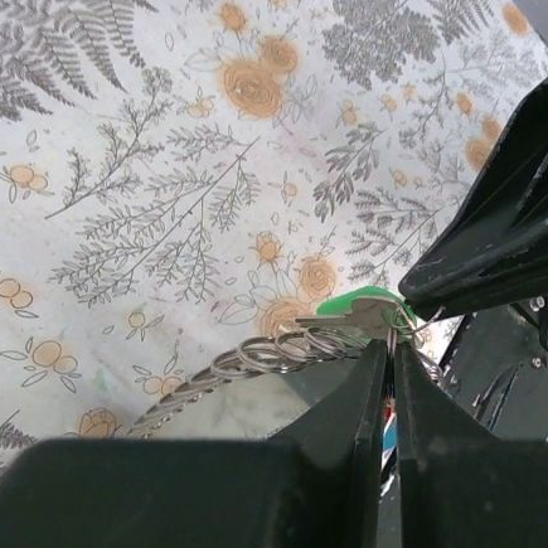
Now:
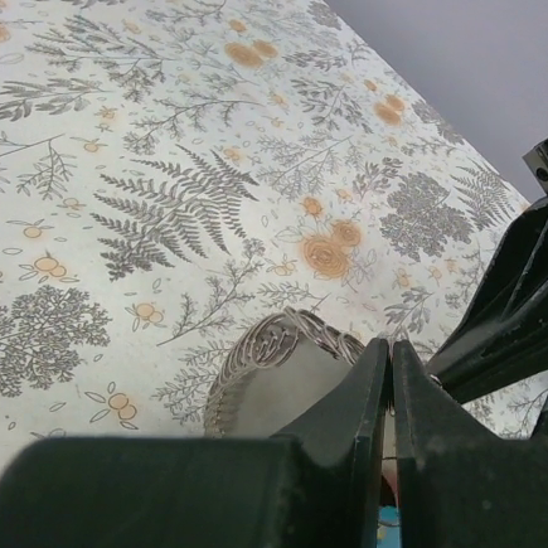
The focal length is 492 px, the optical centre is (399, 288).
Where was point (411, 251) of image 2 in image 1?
[360, 76]
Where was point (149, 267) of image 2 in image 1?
[17, 116]
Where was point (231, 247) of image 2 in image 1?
[126, 82]
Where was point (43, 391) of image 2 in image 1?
out of view
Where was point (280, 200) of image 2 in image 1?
[188, 10]
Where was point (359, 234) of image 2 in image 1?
[296, 56]
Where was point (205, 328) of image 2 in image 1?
[105, 192]
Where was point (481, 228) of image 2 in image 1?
[450, 41]
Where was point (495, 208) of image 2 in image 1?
[470, 12]
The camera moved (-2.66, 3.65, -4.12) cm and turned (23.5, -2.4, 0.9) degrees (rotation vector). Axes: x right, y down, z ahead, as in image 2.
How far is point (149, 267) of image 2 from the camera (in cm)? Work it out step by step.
In image 1: (17, 116)
Lens distortion: too large to triangulate
Estimated depth ≈ 31.8 cm
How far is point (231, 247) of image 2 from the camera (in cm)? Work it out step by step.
In image 1: (126, 82)
Lens distortion: small
With the camera's turn undone = (126, 82) rotated by (-23.5, 2.4, -0.9) degrees = (170, 300)
Parallax in x = 170 - 231 = -61 px
Pixels from centre = 170 - 399 = -229 px
Depth = (focal length · move right - pixels from centre · move ahead) / parallax = (492 · (-2.66) - (-229) · (-4.12)) / (-61) = (-1308.72 - 943.48) / (-61) = -2252.2 / (-61) = 36.9 cm
